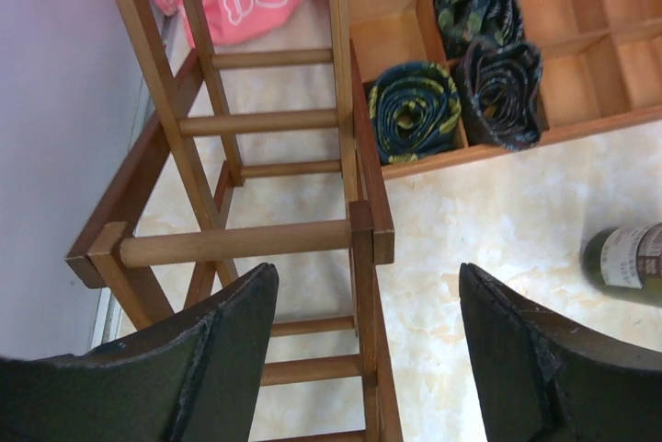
<question>Tell me how far the end effector's fingertips are from the rack at (237, 242).
a) 8.7 cm b) 5.2 cm</question>
<answer>b) 5.2 cm</answer>
